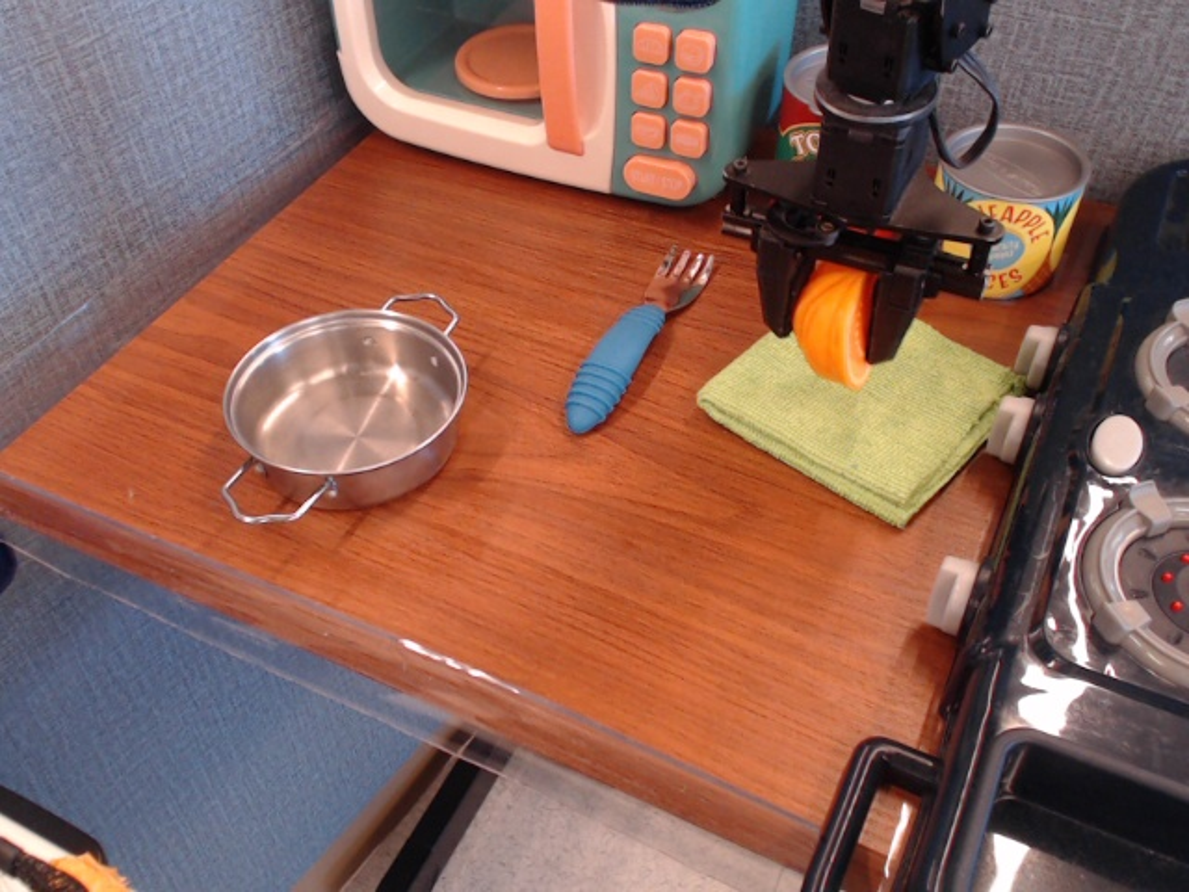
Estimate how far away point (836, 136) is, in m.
0.390
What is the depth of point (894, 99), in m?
0.369
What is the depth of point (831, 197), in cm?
40.7
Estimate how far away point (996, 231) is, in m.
0.397
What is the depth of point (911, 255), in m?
0.412
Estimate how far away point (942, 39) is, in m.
0.354
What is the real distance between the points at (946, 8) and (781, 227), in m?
0.105
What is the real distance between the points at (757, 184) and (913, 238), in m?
0.062
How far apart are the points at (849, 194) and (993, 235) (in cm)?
5.2
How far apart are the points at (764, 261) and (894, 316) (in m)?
0.054
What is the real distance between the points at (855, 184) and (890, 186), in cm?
1.2
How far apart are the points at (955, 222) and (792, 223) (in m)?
0.062
